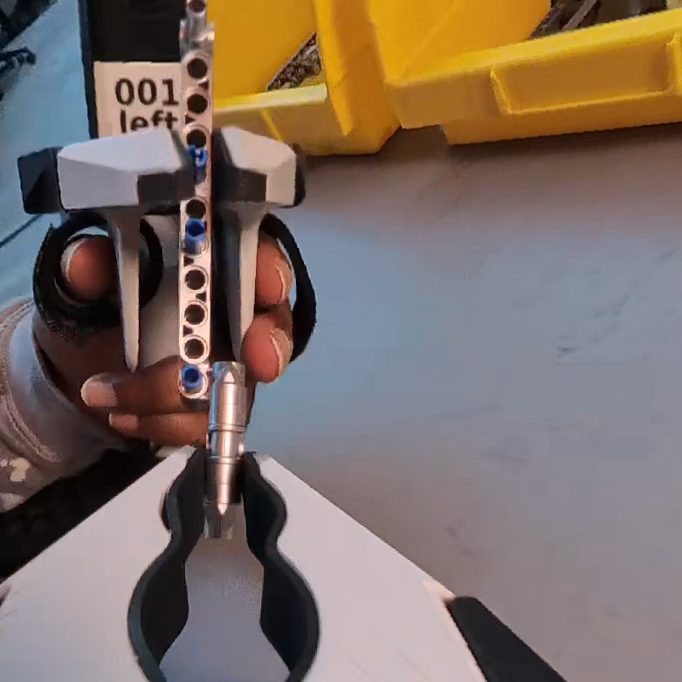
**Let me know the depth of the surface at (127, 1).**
278mm

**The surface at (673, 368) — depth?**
268mm

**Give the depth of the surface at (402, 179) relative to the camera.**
450mm

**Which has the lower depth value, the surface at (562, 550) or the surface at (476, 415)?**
the surface at (562, 550)

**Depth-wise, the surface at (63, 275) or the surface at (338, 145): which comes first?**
the surface at (63, 275)

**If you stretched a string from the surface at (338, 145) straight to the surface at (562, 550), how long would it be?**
326mm

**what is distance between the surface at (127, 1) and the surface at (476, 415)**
195mm

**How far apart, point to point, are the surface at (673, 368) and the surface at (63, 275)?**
208mm

